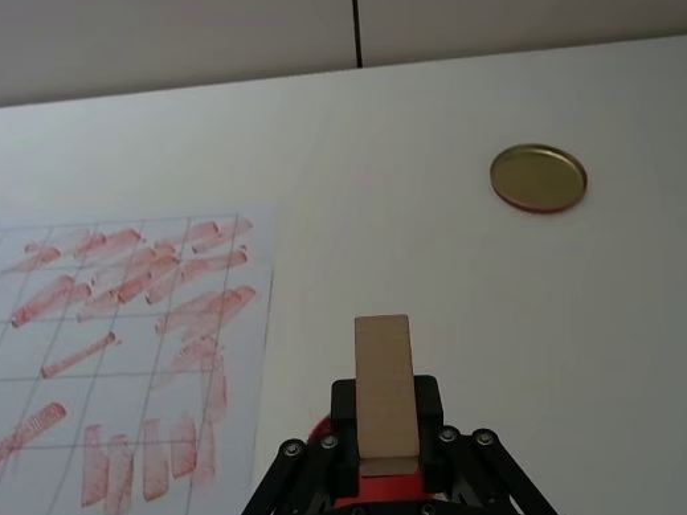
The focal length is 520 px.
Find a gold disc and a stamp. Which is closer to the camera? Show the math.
Gold disc: pixel (539, 178), depth ~ 36.9 cm
Stamp: pixel (383, 400), depth ~ 15.6 cm
Compare the depths: 15.6 < 36.9
Answer: stamp
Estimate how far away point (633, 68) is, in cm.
44.3
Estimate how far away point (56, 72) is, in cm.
44.8
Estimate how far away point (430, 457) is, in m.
0.147
